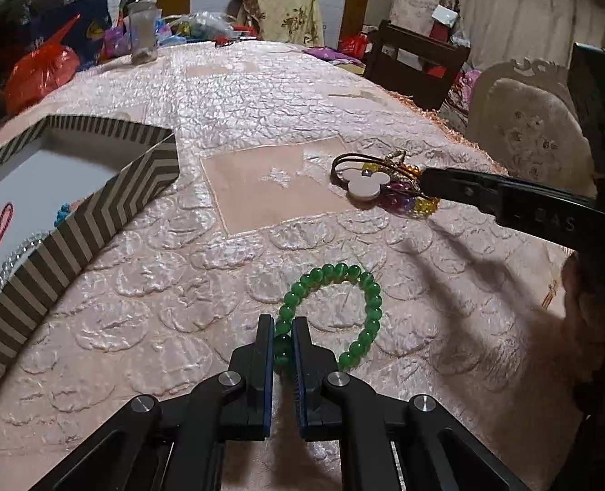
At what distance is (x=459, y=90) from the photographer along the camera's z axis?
219.7 centimetres

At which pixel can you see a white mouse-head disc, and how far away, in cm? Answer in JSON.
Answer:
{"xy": [368, 185], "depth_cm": 20.4}

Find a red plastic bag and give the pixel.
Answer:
(40,72)

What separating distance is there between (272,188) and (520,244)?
0.236 metres

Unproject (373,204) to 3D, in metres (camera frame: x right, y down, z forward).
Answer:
(0.053, -0.031, 0.203)

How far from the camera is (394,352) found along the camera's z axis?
127 mm

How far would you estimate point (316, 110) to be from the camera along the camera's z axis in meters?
0.317

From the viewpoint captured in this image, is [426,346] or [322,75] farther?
[322,75]

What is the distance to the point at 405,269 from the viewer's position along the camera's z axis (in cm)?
16.5

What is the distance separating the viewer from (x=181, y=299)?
129 mm

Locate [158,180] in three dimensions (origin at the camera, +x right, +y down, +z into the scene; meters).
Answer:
(-0.098, -0.046, 0.171)

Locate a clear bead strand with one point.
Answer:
(17, 254)

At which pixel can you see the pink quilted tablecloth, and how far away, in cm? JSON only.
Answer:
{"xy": [174, 281], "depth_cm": 13.5}

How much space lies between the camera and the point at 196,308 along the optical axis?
12.7cm

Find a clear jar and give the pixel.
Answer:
[143,32]

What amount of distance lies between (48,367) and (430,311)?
0.210m

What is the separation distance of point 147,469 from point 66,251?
0.403 feet

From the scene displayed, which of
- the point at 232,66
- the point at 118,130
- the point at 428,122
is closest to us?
the point at 118,130

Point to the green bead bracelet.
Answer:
[356,309]

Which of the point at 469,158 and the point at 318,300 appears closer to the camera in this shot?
the point at 318,300

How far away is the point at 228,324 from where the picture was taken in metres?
0.124

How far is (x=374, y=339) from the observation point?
0.428 feet

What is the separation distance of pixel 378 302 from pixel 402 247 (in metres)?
0.052
